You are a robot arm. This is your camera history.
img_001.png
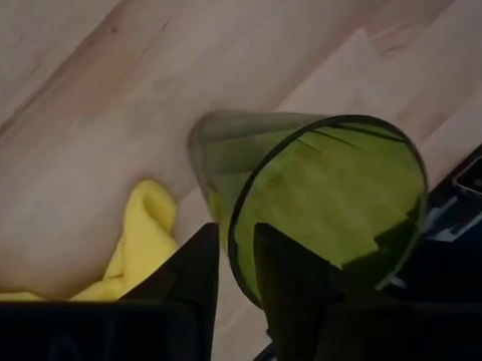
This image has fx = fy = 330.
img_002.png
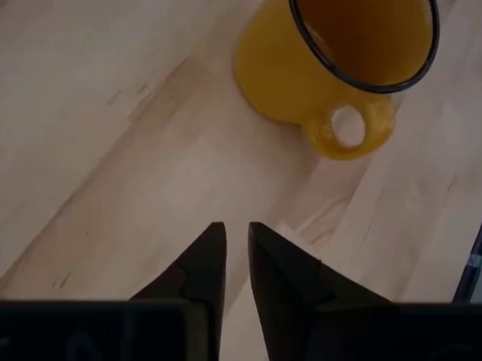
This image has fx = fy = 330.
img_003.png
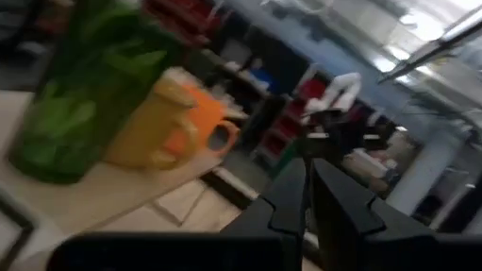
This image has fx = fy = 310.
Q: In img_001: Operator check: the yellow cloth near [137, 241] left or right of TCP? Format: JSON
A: {"answer": "left"}
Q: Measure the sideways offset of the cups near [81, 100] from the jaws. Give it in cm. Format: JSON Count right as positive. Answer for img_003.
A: {"right_cm": -16.9}
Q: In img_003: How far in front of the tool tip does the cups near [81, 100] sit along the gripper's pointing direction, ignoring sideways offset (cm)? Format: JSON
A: {"answer_cm": 13.3}
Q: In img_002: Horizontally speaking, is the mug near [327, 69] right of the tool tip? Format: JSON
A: {"answer": true}
